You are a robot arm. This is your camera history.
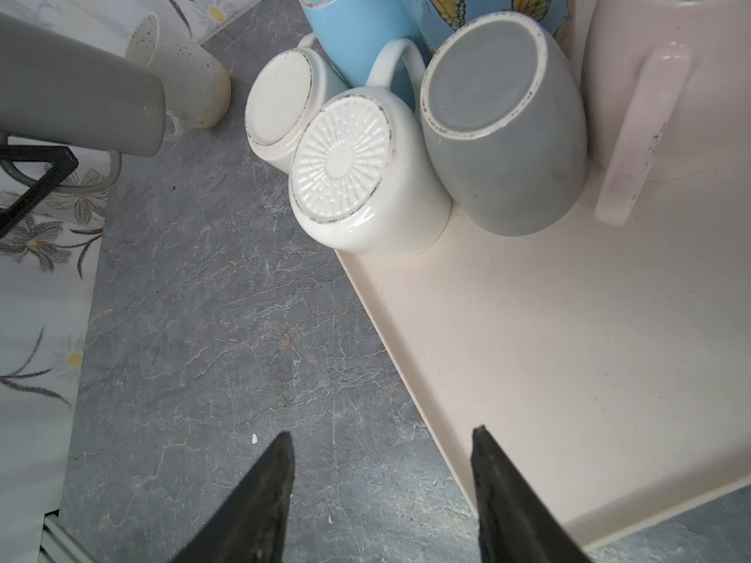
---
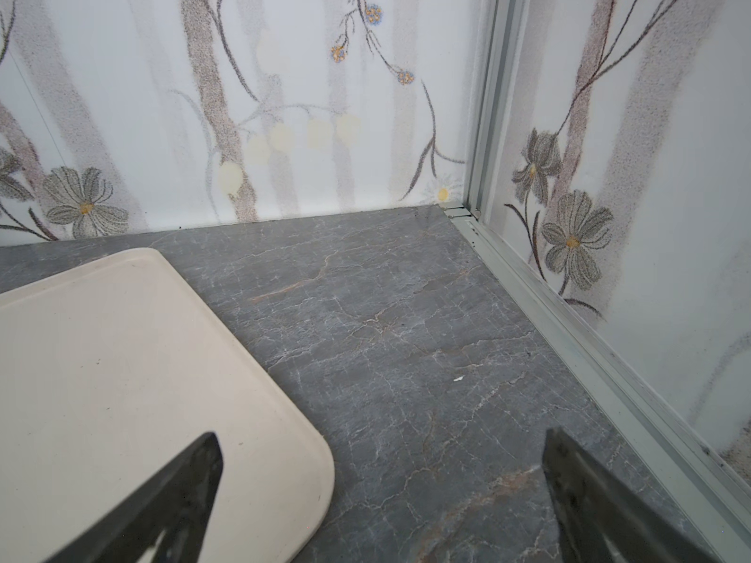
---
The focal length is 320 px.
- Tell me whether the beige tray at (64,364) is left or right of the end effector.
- left
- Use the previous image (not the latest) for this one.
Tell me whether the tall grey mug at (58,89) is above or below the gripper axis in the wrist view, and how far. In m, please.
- up 0.094 metres
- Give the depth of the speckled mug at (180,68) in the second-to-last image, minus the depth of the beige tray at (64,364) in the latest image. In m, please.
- 0.081 metres
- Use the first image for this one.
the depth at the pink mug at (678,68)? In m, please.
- ~0.110 metres
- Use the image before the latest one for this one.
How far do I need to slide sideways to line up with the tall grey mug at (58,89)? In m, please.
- left 0.219 metres
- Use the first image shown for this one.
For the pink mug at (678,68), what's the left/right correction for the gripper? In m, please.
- right 0.102 metres
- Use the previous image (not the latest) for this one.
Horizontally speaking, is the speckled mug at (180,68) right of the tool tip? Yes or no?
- no
